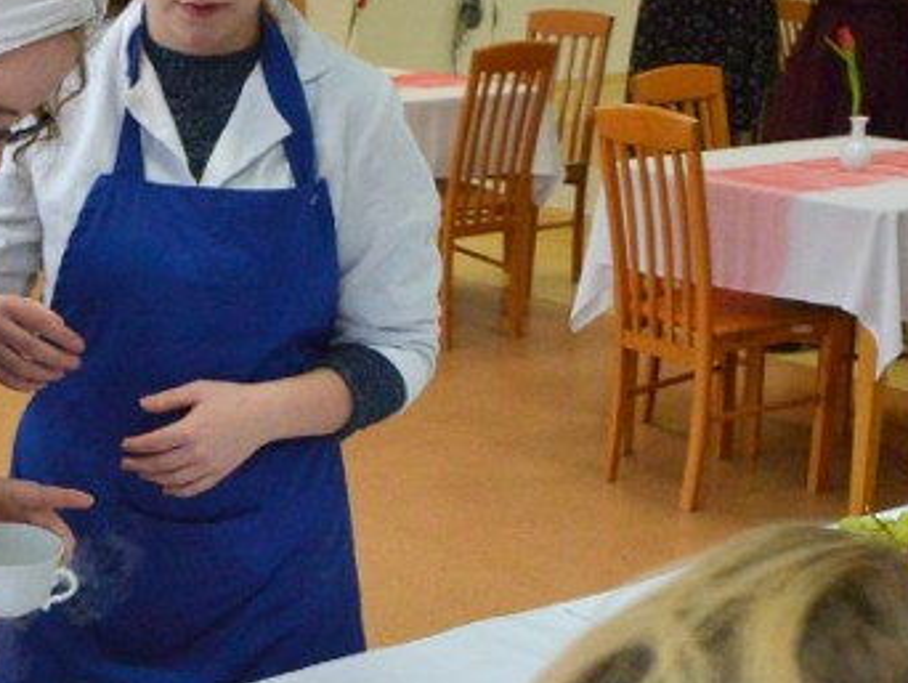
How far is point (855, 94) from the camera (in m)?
5.328
